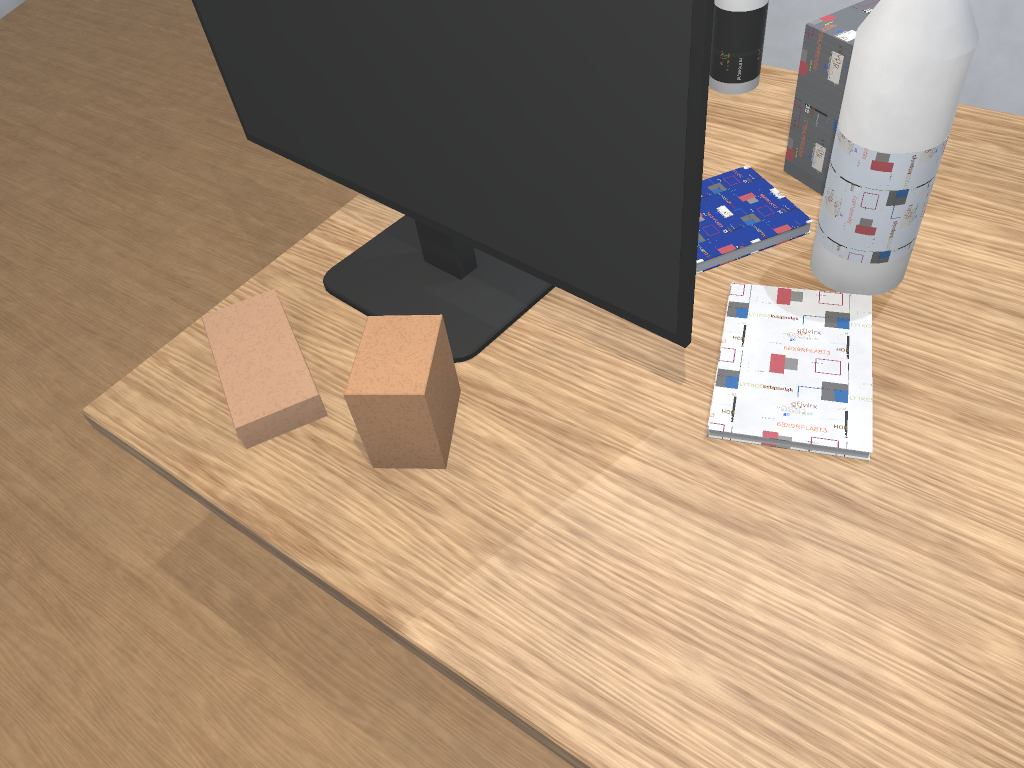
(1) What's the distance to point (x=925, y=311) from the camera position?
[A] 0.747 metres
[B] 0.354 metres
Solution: A
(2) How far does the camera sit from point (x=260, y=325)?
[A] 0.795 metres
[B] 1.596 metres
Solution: A
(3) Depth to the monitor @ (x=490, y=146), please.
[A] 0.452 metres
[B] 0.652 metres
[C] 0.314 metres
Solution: B
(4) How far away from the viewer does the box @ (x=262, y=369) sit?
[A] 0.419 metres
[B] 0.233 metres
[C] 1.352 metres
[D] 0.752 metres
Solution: D
